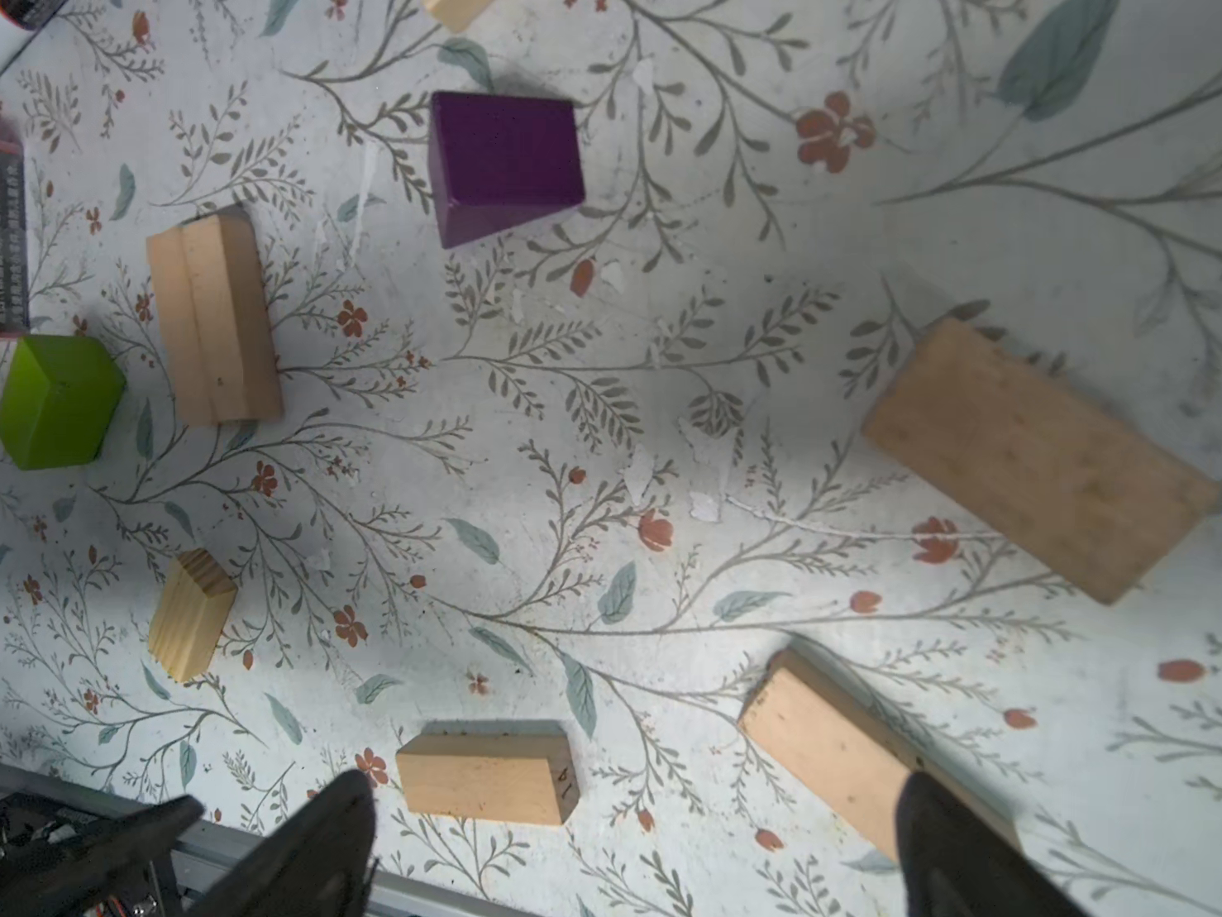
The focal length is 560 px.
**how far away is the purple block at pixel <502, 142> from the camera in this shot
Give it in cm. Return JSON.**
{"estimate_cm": 16.4}

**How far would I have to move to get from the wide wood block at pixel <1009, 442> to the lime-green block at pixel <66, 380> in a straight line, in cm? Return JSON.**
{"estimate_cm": 37.8}

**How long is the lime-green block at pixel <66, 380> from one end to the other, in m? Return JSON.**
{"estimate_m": 0.067}

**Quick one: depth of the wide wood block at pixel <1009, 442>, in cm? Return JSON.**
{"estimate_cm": 11.7}

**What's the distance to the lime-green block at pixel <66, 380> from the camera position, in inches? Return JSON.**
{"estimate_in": 10.3}

